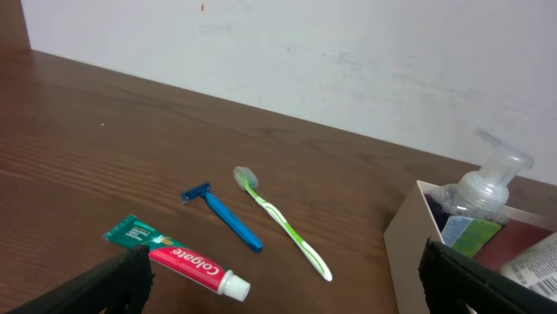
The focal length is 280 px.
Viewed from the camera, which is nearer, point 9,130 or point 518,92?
point 9,130

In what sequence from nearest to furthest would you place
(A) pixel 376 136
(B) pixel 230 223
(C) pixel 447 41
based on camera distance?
1. (B) pixel 230 223
2. (C) pixel 447 41
3. (A) pixel 376 136

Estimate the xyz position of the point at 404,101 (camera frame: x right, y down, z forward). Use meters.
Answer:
(0.256, -0.117, 0.586)

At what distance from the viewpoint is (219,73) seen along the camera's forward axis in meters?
0.597

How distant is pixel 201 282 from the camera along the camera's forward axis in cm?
24.9

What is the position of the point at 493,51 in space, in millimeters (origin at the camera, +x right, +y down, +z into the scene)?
(394, -197, 520)

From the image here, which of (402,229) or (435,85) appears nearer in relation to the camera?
(402,229)

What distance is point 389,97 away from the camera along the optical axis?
58.4 cm

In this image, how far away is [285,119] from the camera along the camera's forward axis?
60.5 centimetres

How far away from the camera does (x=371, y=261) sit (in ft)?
1.083

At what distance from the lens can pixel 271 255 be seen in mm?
303

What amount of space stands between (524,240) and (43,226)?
0.534 m

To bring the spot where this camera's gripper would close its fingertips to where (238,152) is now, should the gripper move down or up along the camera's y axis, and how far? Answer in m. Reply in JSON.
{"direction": "up", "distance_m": 0.043}

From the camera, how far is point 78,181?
12.92 inches

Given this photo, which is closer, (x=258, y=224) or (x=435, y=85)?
(x=258, y=224)

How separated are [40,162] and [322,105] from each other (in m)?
0.481

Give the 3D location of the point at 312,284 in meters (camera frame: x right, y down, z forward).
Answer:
(0.032, 0.129, 0.286)

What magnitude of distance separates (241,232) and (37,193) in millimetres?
223

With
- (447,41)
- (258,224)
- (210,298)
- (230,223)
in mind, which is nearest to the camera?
(210,298)

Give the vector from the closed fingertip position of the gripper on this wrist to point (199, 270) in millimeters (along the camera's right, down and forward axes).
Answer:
(-71, 66, 154)

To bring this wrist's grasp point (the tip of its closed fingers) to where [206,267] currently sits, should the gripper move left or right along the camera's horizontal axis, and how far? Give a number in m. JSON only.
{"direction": "left", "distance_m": 0.065}

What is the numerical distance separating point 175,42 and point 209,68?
83mm

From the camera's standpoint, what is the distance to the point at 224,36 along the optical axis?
55.8 centimetres

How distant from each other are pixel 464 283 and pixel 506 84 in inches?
25.22

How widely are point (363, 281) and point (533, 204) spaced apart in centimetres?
47.4

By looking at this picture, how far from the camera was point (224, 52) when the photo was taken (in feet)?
1.884

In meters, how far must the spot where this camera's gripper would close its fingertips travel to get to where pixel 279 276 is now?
0.208
